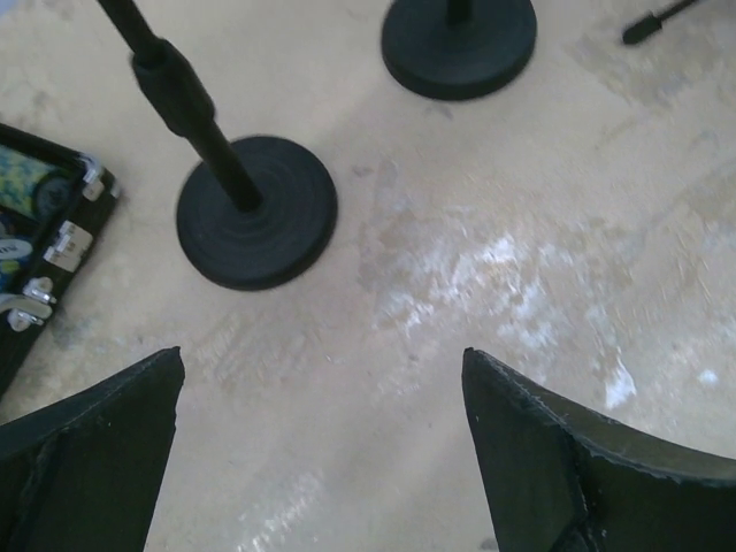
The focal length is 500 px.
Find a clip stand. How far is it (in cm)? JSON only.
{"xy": [457, 43], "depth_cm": 33.9}
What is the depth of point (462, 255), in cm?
31.0
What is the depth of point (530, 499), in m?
0.10
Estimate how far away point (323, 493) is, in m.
0.28
